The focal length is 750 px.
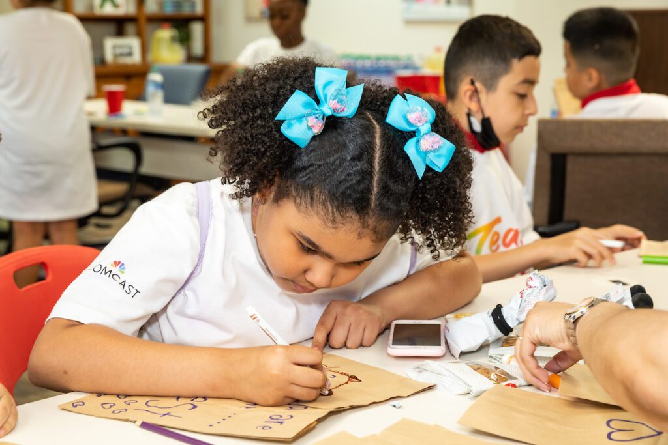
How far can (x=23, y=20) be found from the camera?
9.53 feet

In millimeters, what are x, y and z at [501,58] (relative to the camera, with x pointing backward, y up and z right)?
(-1948, 425, 436)

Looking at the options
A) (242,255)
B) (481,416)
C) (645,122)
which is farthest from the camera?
(645,122)

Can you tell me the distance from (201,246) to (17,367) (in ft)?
1.12

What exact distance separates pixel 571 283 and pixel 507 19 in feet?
2.86

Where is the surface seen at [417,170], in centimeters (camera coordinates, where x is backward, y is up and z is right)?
(-107, 7, 12)

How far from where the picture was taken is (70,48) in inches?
120

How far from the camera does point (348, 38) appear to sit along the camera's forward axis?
19.7 ft

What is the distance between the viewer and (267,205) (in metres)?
1.08

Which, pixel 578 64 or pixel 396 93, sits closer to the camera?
pixel 396 93

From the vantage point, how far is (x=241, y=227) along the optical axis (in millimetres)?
1152

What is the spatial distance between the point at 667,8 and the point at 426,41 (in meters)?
1.94

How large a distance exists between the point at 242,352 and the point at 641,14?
3656 mm

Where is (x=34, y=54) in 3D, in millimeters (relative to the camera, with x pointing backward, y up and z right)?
(-2969, 666, -1186)

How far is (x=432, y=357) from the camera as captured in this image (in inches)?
43.9

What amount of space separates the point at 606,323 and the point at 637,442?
16cm

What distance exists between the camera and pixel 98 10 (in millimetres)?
6008

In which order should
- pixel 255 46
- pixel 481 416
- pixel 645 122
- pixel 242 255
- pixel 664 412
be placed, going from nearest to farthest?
pixel 664 412
pixel 481 416
pixel 242 255
pixel 645 122
pixel 255 46

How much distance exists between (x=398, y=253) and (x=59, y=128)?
221 centimetres

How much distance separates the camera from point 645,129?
2.24 meters

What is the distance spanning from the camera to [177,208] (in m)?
1.09

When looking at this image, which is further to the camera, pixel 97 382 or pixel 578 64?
pixel 578 64
